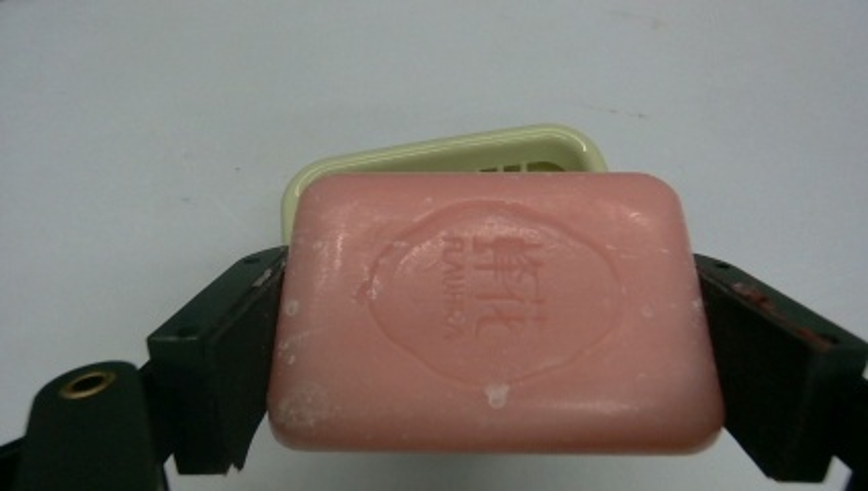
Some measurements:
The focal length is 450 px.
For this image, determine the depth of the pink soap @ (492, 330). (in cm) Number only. 7.4
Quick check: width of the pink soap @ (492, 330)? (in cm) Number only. 4.9
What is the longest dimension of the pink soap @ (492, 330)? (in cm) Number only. 7.3
